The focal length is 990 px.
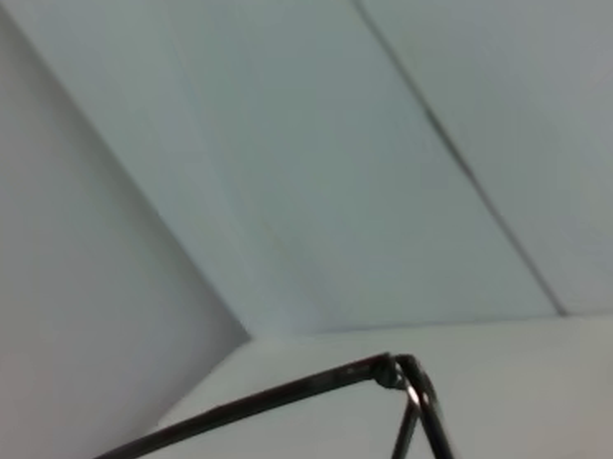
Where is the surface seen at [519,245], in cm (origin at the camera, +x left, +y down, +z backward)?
(-12.9, 1.0, -61.0)

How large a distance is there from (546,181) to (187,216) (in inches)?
14.41

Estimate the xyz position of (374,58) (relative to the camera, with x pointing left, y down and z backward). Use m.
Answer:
(-0.040, -0.100, -0.582)

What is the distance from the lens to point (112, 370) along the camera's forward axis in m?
0.826

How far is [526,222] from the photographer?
59.2 centimetres

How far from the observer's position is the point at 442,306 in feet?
2.316

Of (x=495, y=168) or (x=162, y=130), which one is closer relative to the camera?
(x=495, y=168)

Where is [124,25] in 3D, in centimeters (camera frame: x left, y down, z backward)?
(13.5, -15.2, -73.2)

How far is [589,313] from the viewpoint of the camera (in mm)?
608

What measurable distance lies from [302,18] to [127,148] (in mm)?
281

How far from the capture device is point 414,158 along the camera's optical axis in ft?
2.027

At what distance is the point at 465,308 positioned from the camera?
2.261 ft

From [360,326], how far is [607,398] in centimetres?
29.2

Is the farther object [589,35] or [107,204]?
[107,204]

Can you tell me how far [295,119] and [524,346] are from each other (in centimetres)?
20.9

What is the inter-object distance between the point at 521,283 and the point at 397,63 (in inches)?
6.49

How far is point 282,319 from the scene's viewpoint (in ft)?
2.820

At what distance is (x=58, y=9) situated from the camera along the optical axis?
771 millimetres

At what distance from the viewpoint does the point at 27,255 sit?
2.586ft

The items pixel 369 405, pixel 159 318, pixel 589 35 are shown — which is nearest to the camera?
pixel 589 35

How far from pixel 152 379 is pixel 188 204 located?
152mm

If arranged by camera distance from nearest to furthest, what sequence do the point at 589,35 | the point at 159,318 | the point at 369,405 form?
the point at 589,35
the point at 369,405
the point at 159,318

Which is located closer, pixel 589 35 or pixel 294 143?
pixel 589 35
